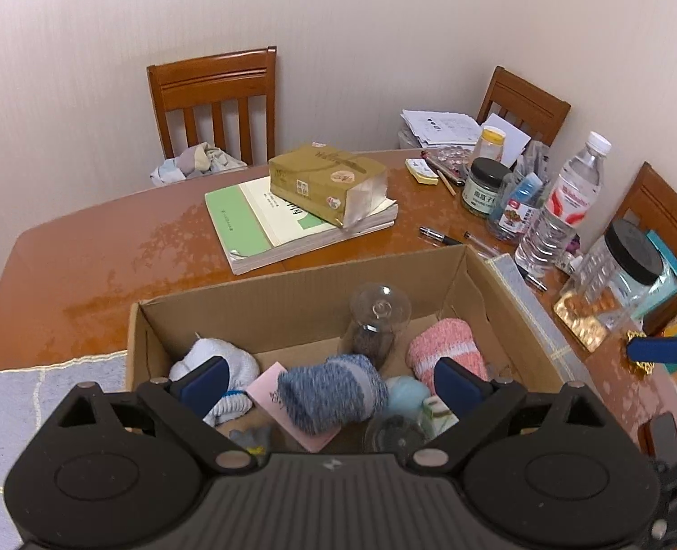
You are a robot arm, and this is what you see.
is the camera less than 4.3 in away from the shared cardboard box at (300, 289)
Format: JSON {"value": false}
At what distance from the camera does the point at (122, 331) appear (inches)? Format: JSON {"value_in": 12.5}
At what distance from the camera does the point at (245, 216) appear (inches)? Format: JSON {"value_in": 16.8}
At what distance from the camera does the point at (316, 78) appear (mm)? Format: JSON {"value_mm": 968}
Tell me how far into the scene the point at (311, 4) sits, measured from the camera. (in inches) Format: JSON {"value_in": 30.4}
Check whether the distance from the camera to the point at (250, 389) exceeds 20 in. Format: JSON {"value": false}
